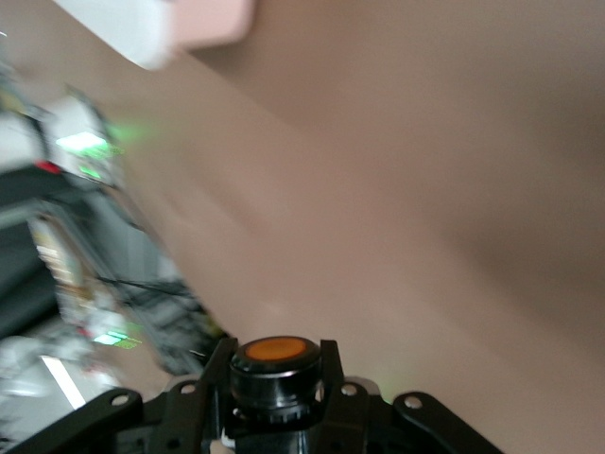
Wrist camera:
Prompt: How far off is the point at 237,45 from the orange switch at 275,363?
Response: 18.7 in.

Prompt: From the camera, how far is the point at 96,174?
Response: 38.8 in.

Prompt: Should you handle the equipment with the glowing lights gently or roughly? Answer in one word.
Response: Gently

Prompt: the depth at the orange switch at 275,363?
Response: 5.9 in.

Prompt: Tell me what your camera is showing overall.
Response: Most of the view is a smooth, plain brownish surface, blurred as if by motion. Equipment with glowing green lights is on the left, and a pale rounded object pokes in at the top. Black mechanical parts, including a round piece with an orange top, are in the foreground.

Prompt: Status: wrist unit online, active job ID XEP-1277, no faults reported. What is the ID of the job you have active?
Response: The active job ID is XEP-1277.

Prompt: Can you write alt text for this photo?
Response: A blurry wrist-camera view of a plain tan surface, with black gripper parts at the bottom and cluttered equipment with green lights on the left.

